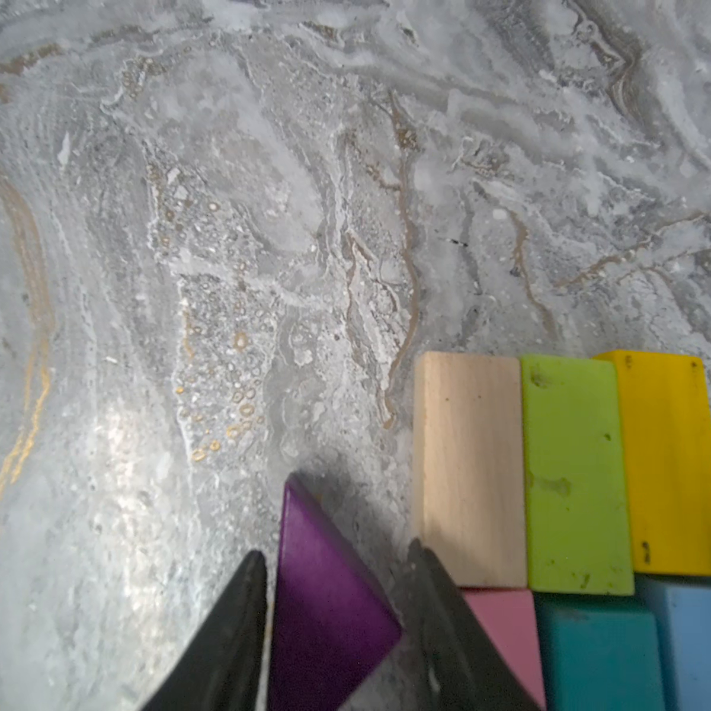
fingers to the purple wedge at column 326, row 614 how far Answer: ~1.2 cm.
